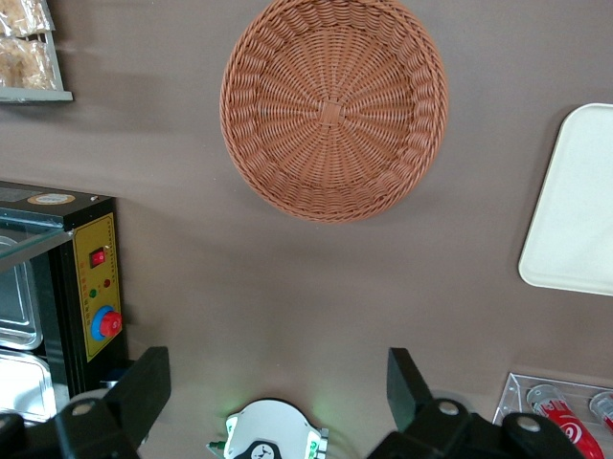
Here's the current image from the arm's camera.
Please verify whether the lens is less than 20 cm from the tray located at x=576, y=210. True or false?
false
I want the one farther from the camera, the spot at x=307, y=381 or the black control box located at x=86, y=287.
the spot at x=307, y=381
Give me the range from the camera to the spot at x=211, y=138.
55.7 cm
please estimate depth for the spot at x=54, y=216
49.4 cm
